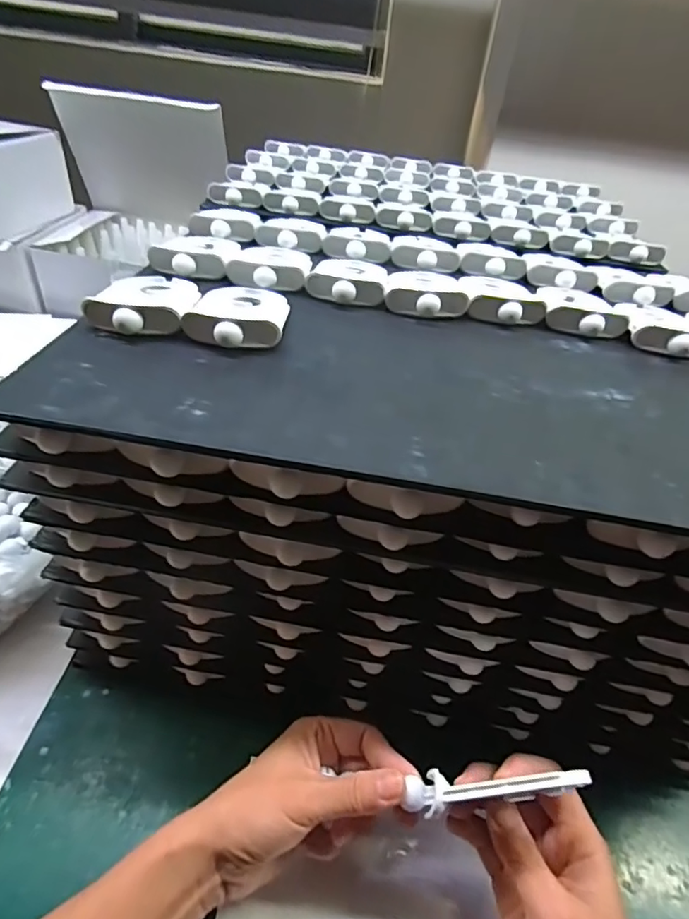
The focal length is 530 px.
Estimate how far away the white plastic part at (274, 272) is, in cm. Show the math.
Edge pixels: (227, 263), (309, 274)
Actual size ≈ 6.4 cm
Size in the image = sqrt((309 - 227)^2 + (274 - 263)^2) = 83 px
Distance = focal length * actual size / size in the image = 530 * 6.4 / 83 = 40.9 cm
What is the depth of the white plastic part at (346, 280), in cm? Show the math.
Edge pixels: (307, 277), (385, 290)
Actual size ≈ 6.1 cm
Size in the image = sqrt((385 - 307)^2 + (290 - 277)^2) = 79 px
Distance = focal length * actual size / size in the image = 530 * 6.1 / 79 = 40.9 cm
